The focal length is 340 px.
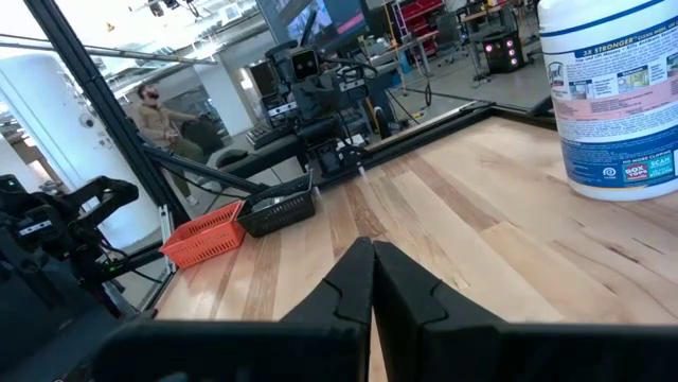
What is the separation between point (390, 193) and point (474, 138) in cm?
21.9

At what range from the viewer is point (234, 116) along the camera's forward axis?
4.44m

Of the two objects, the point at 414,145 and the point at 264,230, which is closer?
the point at 264,230

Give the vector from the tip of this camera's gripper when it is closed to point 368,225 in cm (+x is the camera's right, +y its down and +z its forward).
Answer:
(3.1, 3.1, 41.8)

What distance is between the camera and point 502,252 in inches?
14.10

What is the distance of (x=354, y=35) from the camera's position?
1081mm

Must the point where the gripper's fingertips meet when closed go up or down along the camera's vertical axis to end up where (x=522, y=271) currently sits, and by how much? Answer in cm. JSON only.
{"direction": "down", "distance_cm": 5.5}

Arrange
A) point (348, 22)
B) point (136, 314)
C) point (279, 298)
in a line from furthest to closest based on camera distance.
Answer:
point (348, 22) → point (136, 314) → point (279, 298)

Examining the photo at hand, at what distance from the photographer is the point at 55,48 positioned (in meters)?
0.62

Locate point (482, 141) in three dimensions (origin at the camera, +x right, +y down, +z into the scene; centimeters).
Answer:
(26.5, -9.6, 64.3)

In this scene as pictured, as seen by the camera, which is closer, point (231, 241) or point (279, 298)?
point (279, 298)

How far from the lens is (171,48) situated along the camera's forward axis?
14.067ft

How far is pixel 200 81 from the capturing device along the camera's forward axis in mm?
4276

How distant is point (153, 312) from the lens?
1.760 ft

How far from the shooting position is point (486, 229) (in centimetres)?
40.1

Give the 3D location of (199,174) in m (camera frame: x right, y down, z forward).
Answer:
(-0.304, -0.039, 0.741)

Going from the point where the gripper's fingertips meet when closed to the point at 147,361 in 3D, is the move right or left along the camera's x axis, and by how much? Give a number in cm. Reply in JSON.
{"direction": "left", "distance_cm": 3.0}

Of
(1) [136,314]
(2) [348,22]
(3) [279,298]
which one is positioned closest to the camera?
(3) [279,298]

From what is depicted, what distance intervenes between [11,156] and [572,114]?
4484mm

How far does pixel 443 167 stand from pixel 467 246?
247 millimetres

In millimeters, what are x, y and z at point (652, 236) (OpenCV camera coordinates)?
(275, 38, 301)

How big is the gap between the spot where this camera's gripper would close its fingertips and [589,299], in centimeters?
25.4

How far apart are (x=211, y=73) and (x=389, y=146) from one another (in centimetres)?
412.8

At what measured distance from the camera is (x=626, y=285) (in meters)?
0.27

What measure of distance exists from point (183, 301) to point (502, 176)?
521 mm

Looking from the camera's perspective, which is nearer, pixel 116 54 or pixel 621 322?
pixel 621 322

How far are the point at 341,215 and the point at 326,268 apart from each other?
149 mm
